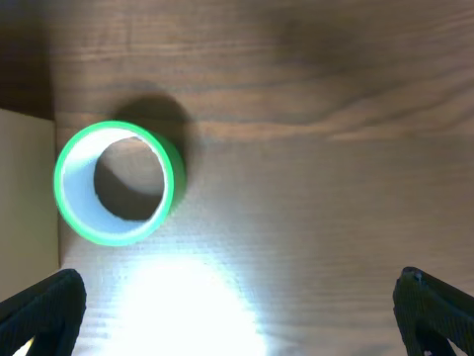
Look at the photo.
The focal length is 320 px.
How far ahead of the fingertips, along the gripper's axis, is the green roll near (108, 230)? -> Close to 5.2 inches.
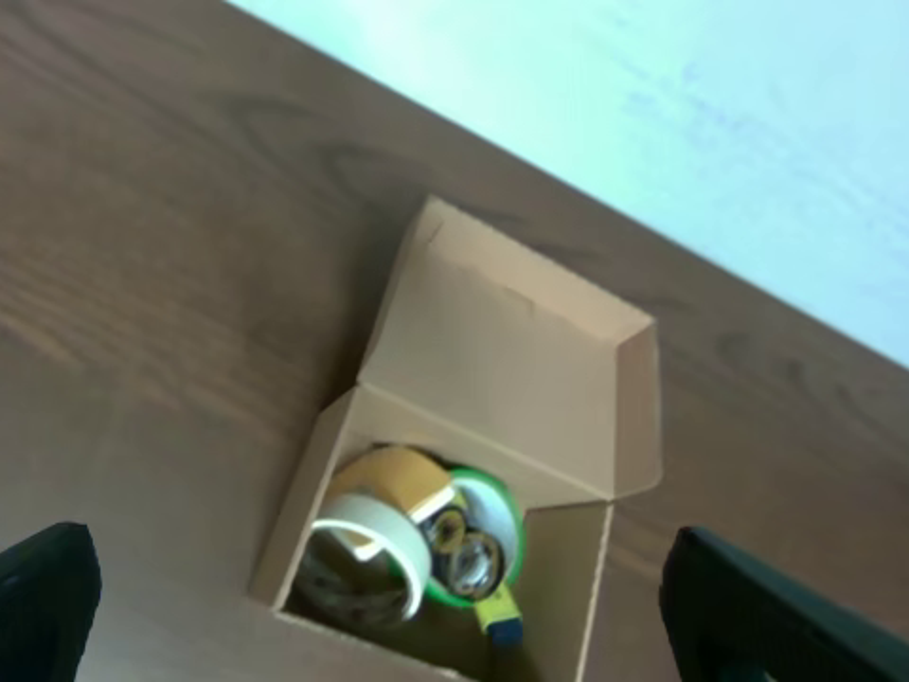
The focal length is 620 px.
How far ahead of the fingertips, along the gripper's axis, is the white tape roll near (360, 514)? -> Close to 8.3 inches.
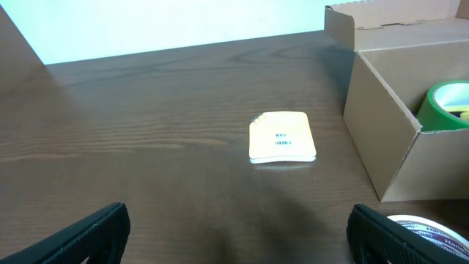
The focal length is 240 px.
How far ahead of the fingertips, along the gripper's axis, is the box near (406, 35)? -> Close to 10.2 inches.
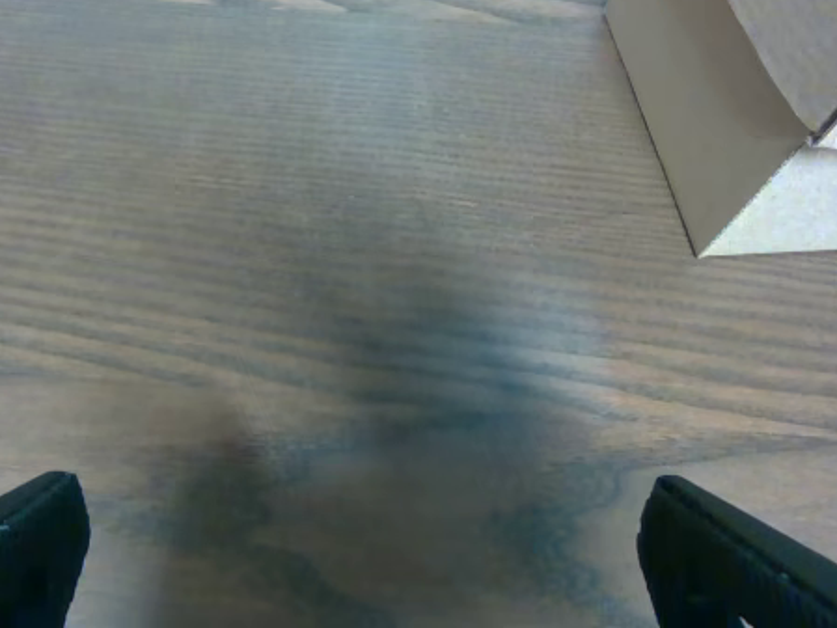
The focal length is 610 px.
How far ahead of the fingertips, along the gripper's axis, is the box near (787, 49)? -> Close to 3.9 inches.
